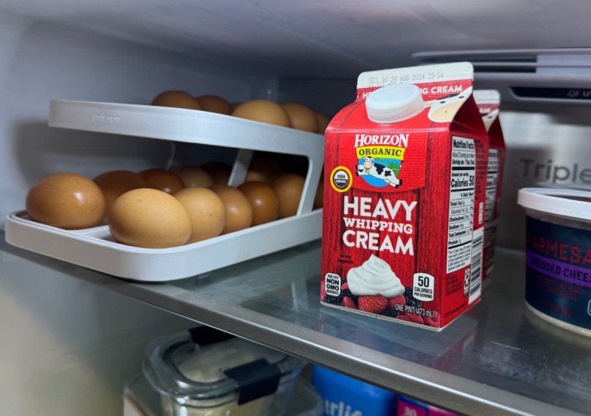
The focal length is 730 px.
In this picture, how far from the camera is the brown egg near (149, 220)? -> 46.7 centimeters
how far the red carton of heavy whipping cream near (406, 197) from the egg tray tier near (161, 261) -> 15.9 centimeters
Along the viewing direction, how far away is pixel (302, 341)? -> 40.7 centimeters
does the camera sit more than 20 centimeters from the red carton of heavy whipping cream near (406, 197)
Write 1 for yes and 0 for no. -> 1
